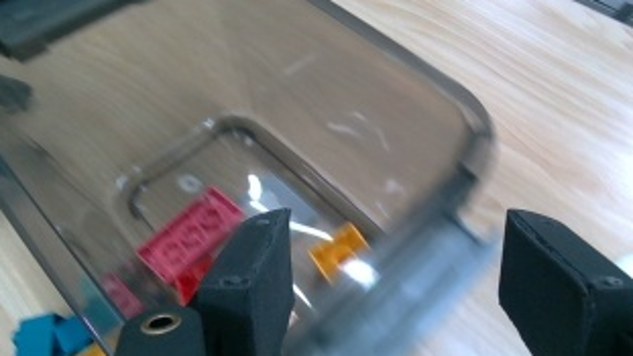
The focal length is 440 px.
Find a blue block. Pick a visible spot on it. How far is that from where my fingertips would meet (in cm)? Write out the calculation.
Where the fingertips would meet: at (396, 241), depth ≈ 11.2 cm
Blue block: at (33, 340), depth ≈ 24.8 cm
Forward = object depth − fingertip depth = 24.8 − 11.2 = 13.6 cm
Right of the fingertips ≈ -19.4 cm
Down from the fingertips ≈ 6.4 cm
Distance = √(forward² + right² + down²) = √(13.6² + (-19.4)² + 6.4²) = 24.5 cm
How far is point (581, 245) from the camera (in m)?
0.083
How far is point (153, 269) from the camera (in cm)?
27.1
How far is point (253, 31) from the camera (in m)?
0.275
